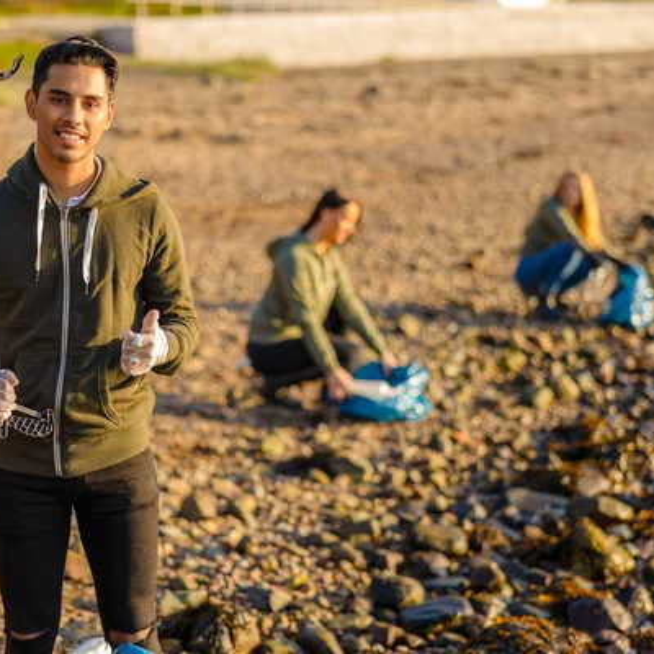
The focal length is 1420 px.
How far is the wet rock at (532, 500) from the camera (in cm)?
715.2
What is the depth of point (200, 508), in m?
6.395
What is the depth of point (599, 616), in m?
5.844
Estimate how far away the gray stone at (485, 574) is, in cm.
614.8
